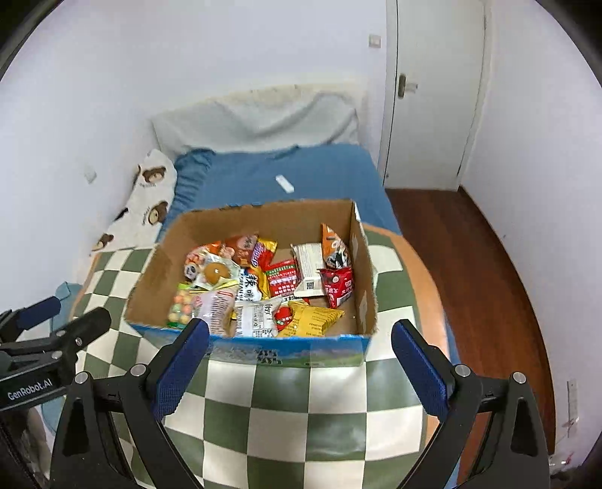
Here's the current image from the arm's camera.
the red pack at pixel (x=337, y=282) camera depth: 0.331 m
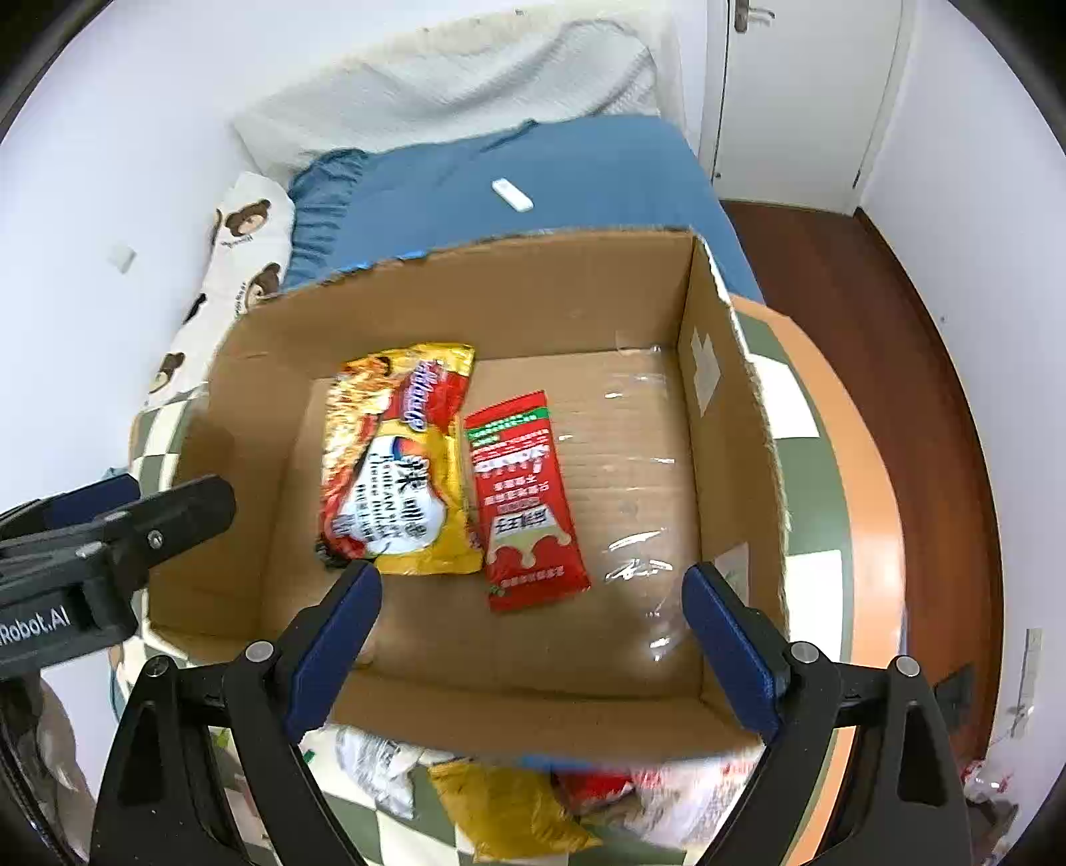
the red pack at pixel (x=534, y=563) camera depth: 0.230 m
